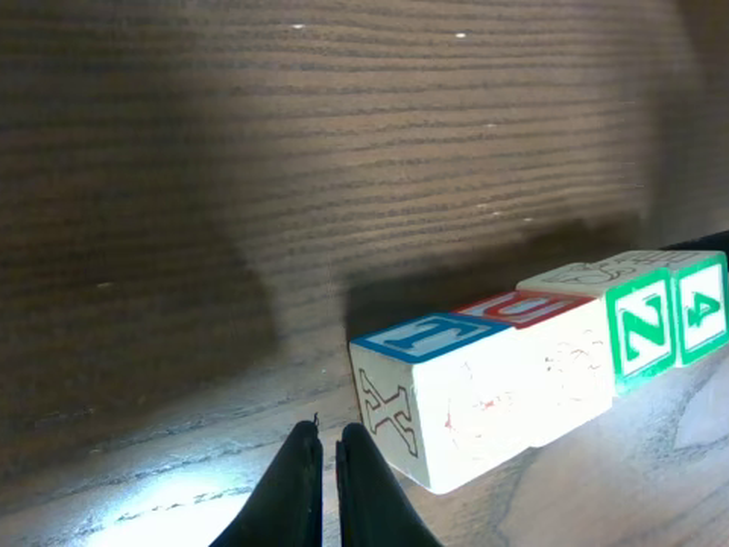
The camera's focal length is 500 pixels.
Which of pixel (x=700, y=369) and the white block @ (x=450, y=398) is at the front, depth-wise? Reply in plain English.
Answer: It's the white block @ (x=450, y=398).
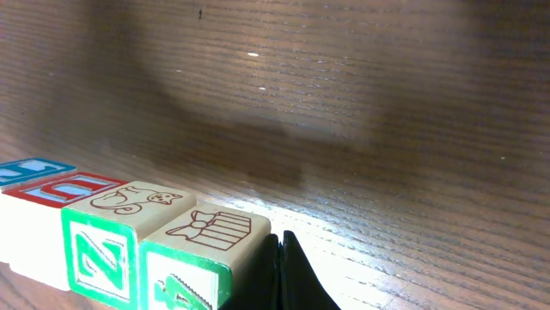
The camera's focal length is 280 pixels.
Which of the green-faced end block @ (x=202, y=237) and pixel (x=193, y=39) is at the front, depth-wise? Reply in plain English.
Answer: It's the green-faced end block @ (x=202, y=237).
